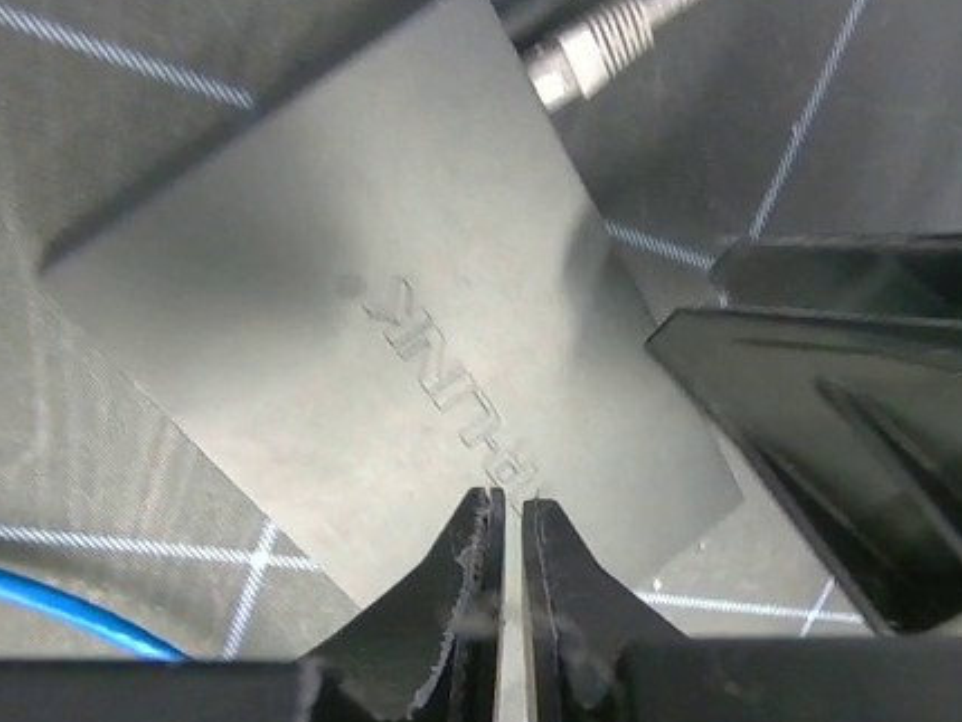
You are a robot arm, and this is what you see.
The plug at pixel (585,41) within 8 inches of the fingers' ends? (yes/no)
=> Yes.
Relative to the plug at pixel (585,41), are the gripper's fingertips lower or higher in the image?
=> Lower.
